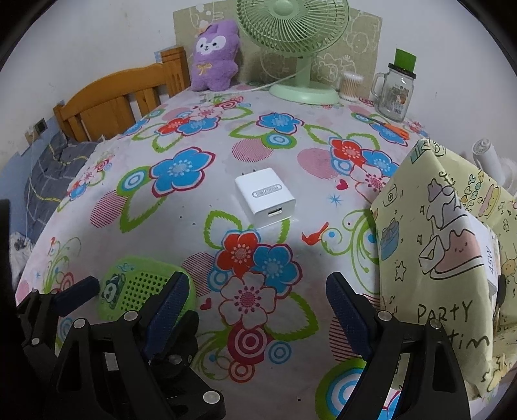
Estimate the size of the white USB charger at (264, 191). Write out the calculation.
Real size ≈ 5.1 cm
Edge pixels: (255, 171), (279, 221)
Apparent size = sqrt((279 - 255)^2 + (221 - 171)^2) = 55 px
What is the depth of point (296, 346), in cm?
11.5
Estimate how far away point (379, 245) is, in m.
0.147
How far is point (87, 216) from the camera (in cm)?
18.8
